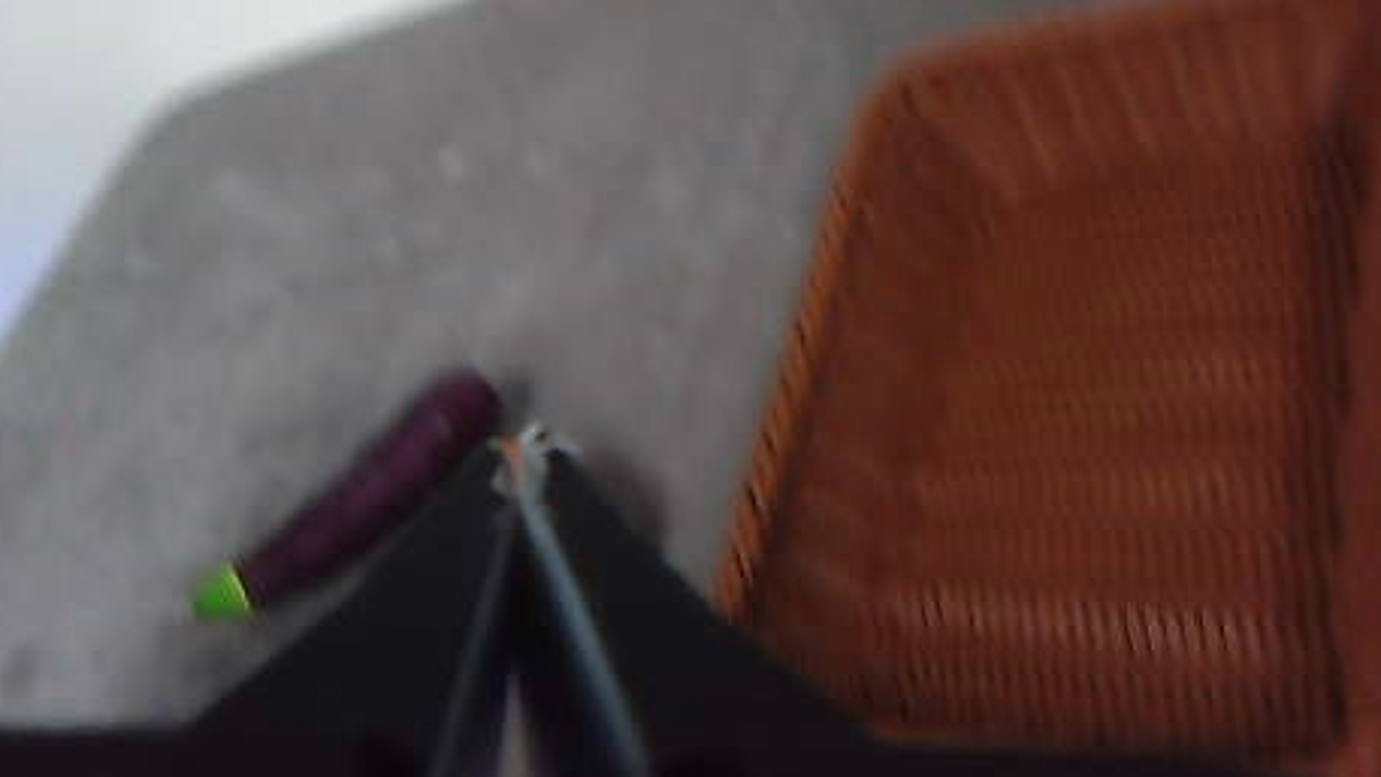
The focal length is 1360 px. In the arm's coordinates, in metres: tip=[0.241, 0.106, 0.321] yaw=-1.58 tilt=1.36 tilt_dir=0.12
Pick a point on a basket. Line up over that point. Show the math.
Basket: at (1146, 400)
Where the gripper would land: below the image
Error right in the image ≈ 0.059 m
Error up in the image ≈ 0.223 m
Image right, in the arm's axes = (cos(yaw), sin(yaw)) = (cos(-1.58), sin(-1.58)) = (-0.009, -1.000)
Image up, in the arm's axes = (-sin(yaw), cos(yaw)) = (1.000, -0.009)
Move = error right × image right + error up × image up = 0.059 × (-0.009, -1.000) + 0.223 × (1.000, -0.009) = (0.222, -0.061) m
Goal = tip + move = (0.241, 0.106) + (0.222, -0.061) = (0.463, 0.045) m
Distance to move = √(0.222² + (-0.061)²) = 0.230 m
Lined up before the move (within 0.02 m)? 0.230 ≥ 0.02, so no
